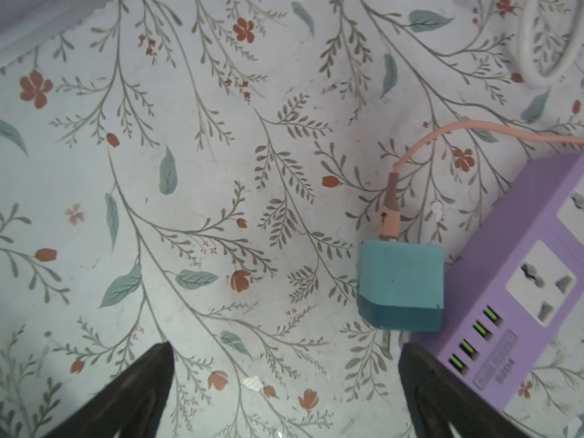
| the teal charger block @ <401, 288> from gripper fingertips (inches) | 2.7 |
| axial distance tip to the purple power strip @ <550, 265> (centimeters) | 4.3 |
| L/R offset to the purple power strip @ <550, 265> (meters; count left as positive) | -0.139 |
